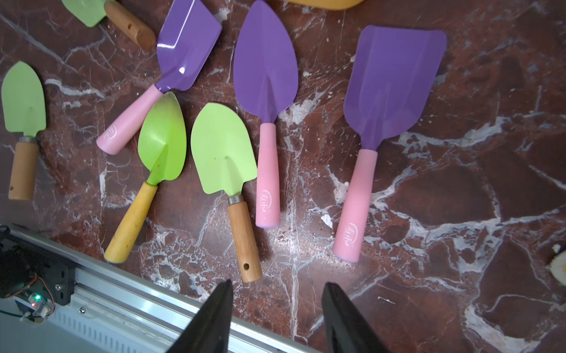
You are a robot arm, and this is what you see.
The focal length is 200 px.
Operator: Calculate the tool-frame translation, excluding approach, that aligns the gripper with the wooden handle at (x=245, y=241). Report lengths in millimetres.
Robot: Left by 36 millimetres; down by 66 millimetres.
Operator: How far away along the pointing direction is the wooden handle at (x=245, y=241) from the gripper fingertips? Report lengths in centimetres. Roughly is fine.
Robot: Approximately 10 centimetres.
